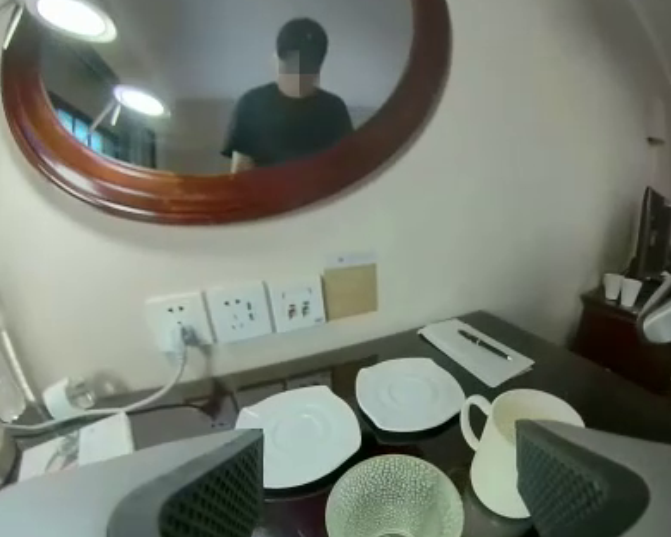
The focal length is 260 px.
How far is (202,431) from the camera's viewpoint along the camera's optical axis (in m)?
0.291

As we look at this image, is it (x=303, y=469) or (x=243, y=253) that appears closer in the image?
(x=303, y=469)

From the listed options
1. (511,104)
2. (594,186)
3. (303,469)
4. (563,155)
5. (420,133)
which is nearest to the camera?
(303,469)

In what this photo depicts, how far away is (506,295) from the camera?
0.618 m

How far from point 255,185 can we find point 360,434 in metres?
0.357

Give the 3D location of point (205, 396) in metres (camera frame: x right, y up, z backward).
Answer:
(-0.206, -0.189, -0.364)

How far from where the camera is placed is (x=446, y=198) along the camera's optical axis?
502 mm

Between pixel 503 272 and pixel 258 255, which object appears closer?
pixel 258 255

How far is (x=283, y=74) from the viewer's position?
0.367 metres

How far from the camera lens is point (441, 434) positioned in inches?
9.71

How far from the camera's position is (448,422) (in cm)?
26.2

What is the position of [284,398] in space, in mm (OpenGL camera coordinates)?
(-73, -172, -328)

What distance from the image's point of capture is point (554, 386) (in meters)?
0.277

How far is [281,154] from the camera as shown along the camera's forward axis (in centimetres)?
38.6

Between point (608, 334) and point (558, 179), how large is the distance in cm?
68.3

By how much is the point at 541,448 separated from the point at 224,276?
0.426 metres

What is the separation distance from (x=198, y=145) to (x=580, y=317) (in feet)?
4.563

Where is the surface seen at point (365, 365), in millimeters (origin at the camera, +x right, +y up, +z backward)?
(47, -162, -413)

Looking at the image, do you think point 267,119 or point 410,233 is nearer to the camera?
point 267,119

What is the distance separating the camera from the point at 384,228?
18.65 inches

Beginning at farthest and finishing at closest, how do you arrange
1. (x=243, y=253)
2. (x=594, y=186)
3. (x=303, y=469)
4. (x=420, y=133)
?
(x=594, y=186)
(x=420, y=133)
(x=243, y=253)
(x=303, y=469)

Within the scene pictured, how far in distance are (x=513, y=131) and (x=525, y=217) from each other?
232mm

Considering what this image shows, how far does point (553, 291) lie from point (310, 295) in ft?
2.745
